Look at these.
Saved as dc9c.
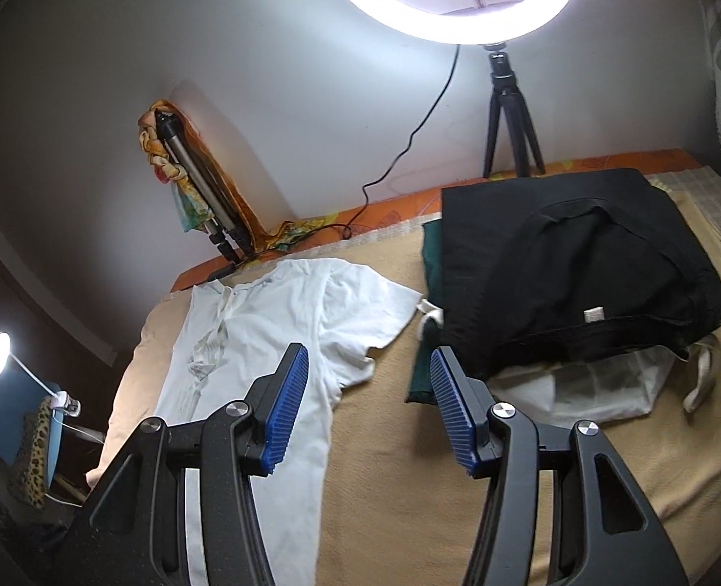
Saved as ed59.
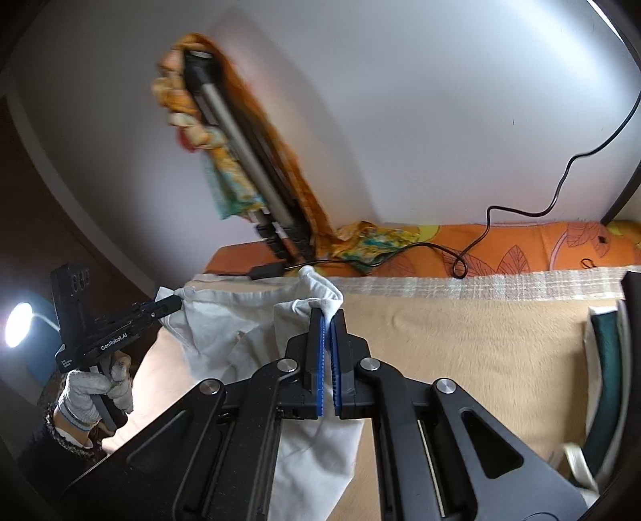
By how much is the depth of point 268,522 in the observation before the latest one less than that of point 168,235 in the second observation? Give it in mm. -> 448
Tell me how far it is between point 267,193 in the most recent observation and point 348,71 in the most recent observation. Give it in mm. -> 161
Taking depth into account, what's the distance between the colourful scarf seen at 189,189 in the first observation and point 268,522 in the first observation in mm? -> 464
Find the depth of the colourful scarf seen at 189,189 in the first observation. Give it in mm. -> 405
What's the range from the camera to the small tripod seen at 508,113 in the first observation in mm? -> 275
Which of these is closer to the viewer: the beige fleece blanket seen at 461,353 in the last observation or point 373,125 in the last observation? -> beige fleece blanket seen at 461,353 in the last observation
